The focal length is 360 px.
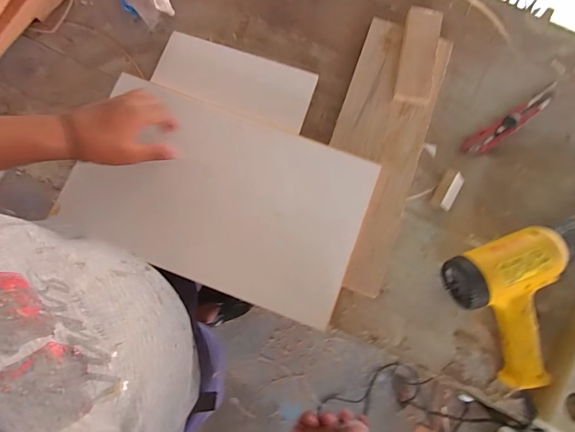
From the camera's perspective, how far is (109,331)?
0.964 ft

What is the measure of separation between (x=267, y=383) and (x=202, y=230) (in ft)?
3.002

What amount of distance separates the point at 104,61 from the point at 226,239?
36.4 centimetres

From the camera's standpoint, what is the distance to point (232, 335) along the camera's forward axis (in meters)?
1.264

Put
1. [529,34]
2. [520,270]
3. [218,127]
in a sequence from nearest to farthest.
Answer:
[520,270] < [218,127] < [529,34]

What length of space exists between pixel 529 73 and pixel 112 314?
2.251 feet

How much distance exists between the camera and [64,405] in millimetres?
216

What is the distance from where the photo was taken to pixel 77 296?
28.8 centimetres

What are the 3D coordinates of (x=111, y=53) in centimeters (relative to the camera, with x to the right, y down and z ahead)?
(-28.7, -26.4, 59.3)

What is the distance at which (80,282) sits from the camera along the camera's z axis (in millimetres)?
299

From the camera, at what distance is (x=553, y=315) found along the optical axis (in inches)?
20.31

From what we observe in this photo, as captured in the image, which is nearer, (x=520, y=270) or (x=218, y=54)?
(x=520, y=270)

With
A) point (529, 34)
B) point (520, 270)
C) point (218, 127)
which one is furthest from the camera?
point (529, 34)

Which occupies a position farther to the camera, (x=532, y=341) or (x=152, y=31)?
(x=152, y=31)

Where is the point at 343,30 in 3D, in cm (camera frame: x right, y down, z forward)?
(9.3, -30.5, 59.7)

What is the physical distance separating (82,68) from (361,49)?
45.3 cm

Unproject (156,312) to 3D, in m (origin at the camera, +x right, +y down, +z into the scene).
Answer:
(-0.131, 0.097, 0.364)

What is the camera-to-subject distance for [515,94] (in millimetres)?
586

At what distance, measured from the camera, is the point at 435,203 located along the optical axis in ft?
1.791

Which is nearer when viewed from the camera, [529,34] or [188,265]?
[188,265]

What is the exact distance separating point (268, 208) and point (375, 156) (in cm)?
17.4

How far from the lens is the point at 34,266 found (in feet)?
0.901

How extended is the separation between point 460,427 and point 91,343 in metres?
1.369
